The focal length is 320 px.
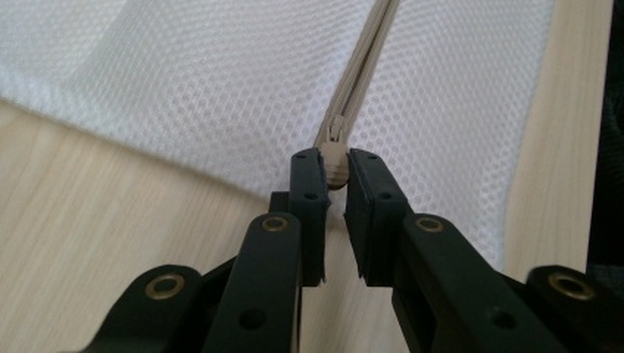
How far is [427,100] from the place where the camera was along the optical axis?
0.481 ft

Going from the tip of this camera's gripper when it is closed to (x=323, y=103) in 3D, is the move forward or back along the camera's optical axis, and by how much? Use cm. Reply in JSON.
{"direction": "forward", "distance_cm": 3.0}

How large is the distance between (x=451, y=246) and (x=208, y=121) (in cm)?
10.6

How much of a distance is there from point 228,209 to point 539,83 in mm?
161

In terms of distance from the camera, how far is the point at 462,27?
0.530 ft

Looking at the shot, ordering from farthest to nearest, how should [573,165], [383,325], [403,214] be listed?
[573,165] > [383,325] > [403,214]

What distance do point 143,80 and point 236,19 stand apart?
51 mm

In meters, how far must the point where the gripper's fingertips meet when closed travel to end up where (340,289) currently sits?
0.043

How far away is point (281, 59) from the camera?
0.480 ft

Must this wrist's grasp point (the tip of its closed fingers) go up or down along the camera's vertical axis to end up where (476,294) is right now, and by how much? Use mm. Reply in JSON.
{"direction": "down", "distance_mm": 18}

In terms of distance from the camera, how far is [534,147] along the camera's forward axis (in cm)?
14.8

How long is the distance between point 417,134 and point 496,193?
0.043 meters

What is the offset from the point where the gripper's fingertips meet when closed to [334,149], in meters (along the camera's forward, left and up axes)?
(0.003, 0.002, 0.012)

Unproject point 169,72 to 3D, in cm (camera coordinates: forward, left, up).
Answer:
(13.8, 6.2, 4.5)

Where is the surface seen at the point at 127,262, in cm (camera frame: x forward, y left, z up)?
(11.9, 6.9, -3.2)

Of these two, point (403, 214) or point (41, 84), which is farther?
point (41, 84)

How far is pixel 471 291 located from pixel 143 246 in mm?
113

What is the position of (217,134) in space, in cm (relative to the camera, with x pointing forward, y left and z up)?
(13.3, 4.0, 1.8)

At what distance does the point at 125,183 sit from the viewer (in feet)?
0.416

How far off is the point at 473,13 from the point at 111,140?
18.3cm

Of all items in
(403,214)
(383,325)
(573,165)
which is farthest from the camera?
(573,165)

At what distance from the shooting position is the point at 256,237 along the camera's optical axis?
0.069 m

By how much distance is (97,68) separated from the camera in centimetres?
13.8

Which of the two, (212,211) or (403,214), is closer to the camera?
(403,214)

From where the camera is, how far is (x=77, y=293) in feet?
0.375

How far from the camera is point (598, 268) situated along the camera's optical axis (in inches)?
6.28

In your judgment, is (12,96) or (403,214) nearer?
(403,214)
